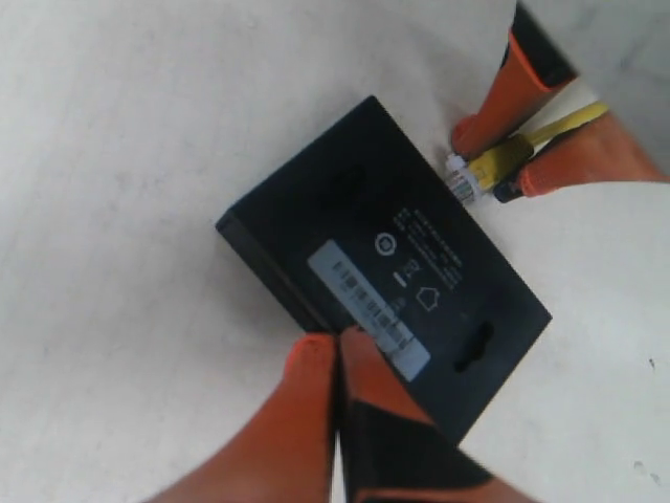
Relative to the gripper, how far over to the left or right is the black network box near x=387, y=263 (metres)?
Roughly 0.012 m to the right for the black network box near x=387, y=263.
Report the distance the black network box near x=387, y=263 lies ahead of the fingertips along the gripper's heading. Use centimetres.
1.7 cm along the approach axis.
